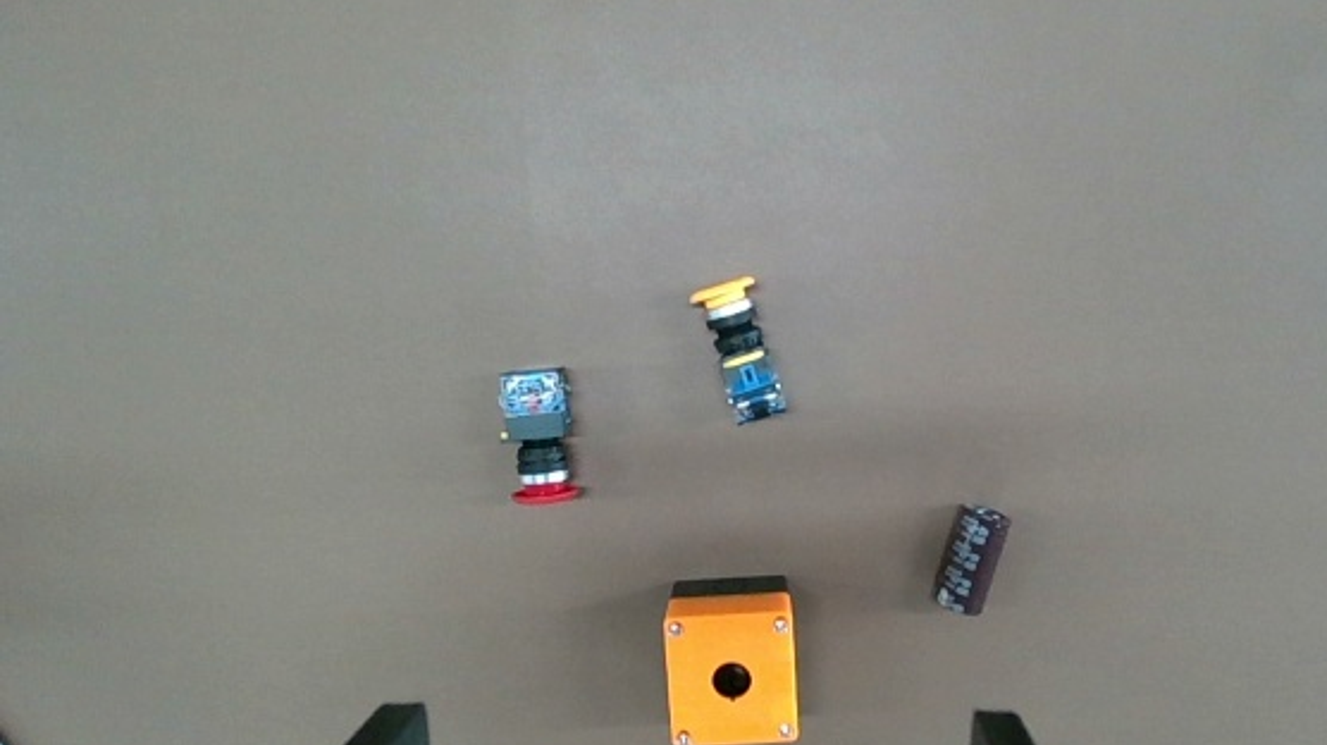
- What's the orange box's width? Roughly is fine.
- Approx. 3 inches.
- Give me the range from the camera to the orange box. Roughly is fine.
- Approx. 20 inches.
